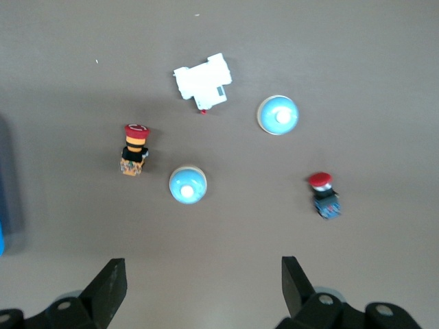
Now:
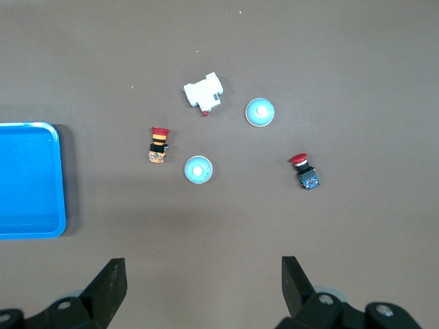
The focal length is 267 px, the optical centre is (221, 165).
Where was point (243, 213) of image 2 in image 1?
[241, 238]
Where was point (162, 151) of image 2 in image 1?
[140, 160]
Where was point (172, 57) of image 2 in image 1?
[158, 21]
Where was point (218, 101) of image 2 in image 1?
[223, 98]
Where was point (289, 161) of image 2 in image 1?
[305, 180]
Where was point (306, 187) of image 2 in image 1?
[323, 215]
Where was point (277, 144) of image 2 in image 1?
[294, 158]
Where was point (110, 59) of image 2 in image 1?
[60, 12]
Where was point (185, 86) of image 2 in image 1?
[177, 71]
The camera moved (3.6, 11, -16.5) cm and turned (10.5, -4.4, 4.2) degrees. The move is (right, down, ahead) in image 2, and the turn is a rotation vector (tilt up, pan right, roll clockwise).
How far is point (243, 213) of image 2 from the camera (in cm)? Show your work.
In image 1: (241, 238)
Lens distortion: small
Without the rotation = (241, 238) rotated by (-10.5, 4.4, -4.2) degrees = (272, 292)
Parallax in y = 292 − 213 = 79 px
Pixels from centre = 292 − 165 = 127 px
Depth = (focal length × move down − pixels from centre × move ahead) / parallax = (267 × 11 − 127 × (-16.5)) / 79 = (2937 − (-2095.5)) / 79 = 5032.5 / 79 = 63.7 cm
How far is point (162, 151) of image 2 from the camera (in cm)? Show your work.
In image 1: (140, 160)
Lens distortion: small
Without the rotation = (140, 160) rotated by (-10.5, 4.4, -4.2) degrees = (163, 214)
Parallax in y = 214 − 151 = 63 px
Pixels from centre = 214 − 165 = 49 px
Depth = (focal length × move down − pixels from centre × move ahead) / parallax = (267 × 11 − 49 × (-16.5)) / 63 = (2937 − (-808.5)) / 63 = 3745.5 / 63 = 59.5 cm
